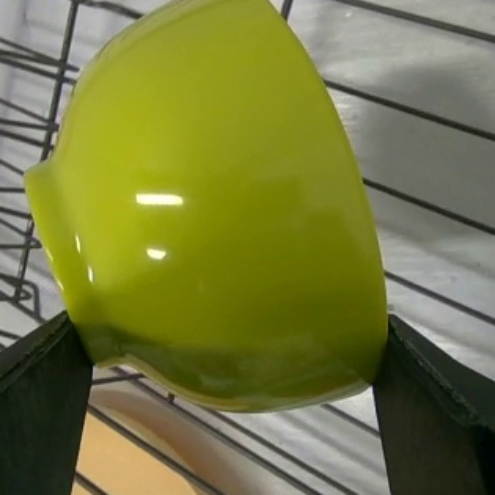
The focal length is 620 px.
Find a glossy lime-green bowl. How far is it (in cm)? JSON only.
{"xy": [197, 198], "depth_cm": 11.2}
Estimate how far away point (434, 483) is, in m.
0.10
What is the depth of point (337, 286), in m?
0.12
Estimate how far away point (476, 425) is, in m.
0.08
